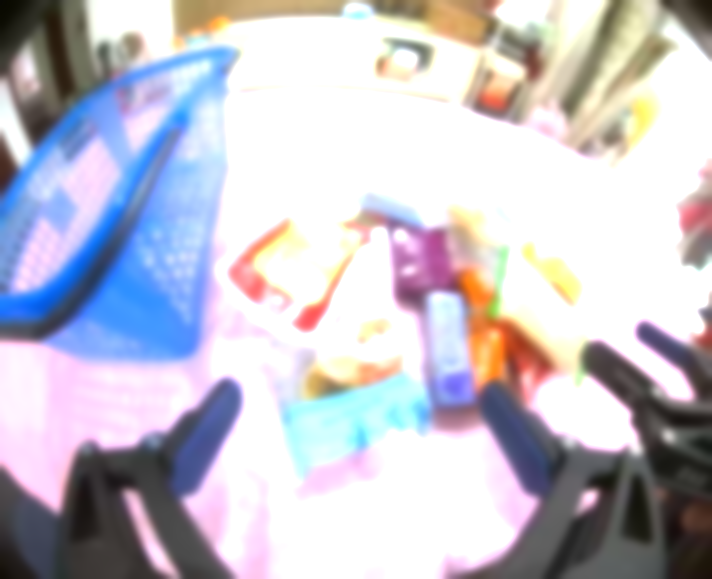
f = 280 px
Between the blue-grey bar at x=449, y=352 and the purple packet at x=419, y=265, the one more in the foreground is the blue-grey bar.
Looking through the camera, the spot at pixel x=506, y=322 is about 192 mm away.
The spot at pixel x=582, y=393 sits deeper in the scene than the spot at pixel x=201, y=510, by 75 mm.
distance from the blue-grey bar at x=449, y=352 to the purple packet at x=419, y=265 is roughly 76 mm
